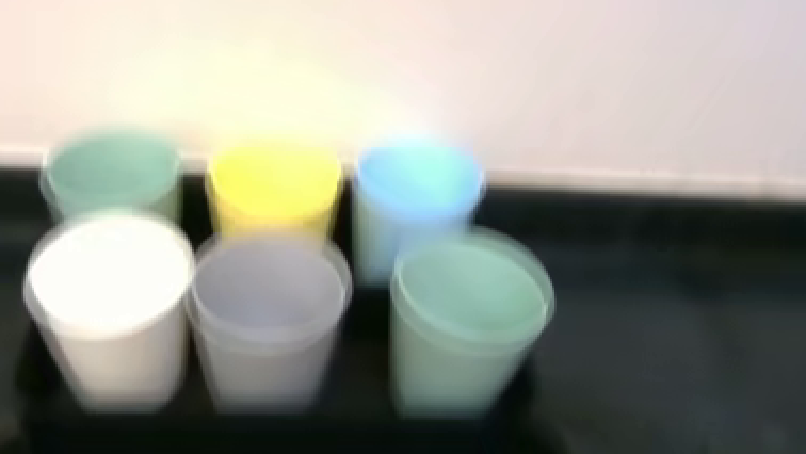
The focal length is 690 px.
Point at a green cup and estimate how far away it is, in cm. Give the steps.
Pixel: (472, 288)
Edge pixels: (470, 231), (475, 414)
Apparent span = sqrt((475 - 470)^2 + (414 - 231)^2) = 183 px
Actual span ≈ 10.0 cm
Distance from the camera = focal length * actual span / apparent span = 690 * 10.0 / 183 = 37.7 cm
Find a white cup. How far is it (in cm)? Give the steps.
Pixel: (111, 265)
Edge pixels: (108, 212), (108, 410)
Apparent span = 410 - 212 = 198 px
Actual span ≈ 10.7 cm
Distance from the camera = focal length * actual span / apparent span = 690 * 10.7 / 198 = 37.3 cm
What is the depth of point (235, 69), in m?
0.446
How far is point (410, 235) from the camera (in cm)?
41.2
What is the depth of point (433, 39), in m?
0.434
